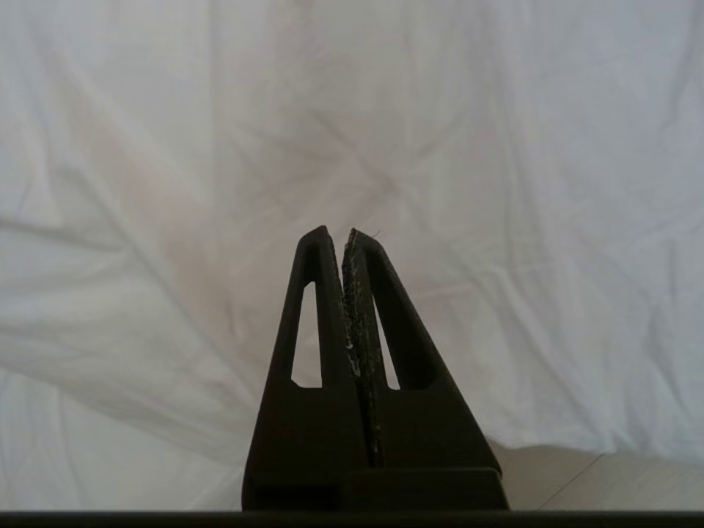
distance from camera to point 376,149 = 24 centimeters
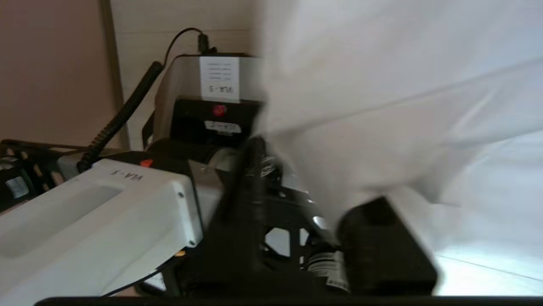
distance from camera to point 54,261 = 26 centimeters
